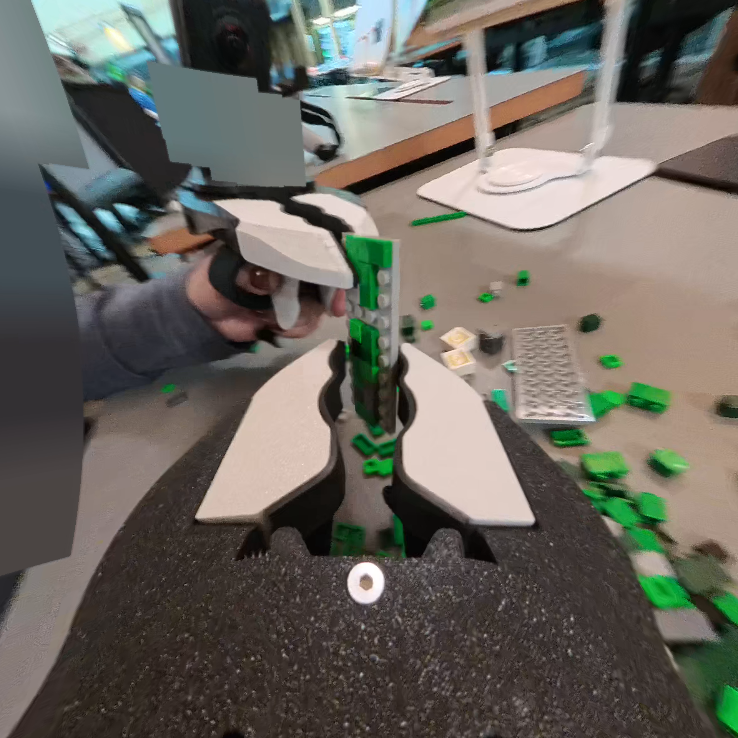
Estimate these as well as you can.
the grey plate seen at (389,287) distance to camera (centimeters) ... 10.6
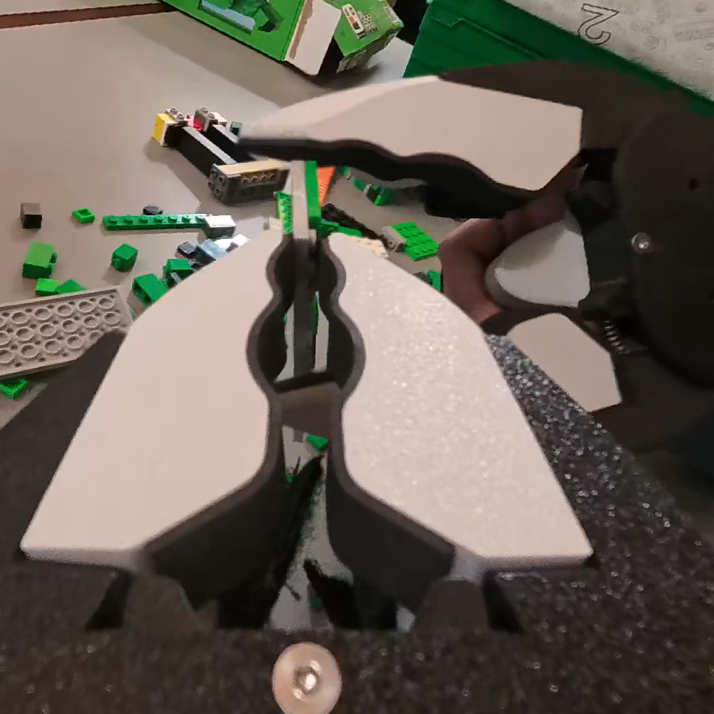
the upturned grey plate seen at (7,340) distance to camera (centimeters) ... 20.1
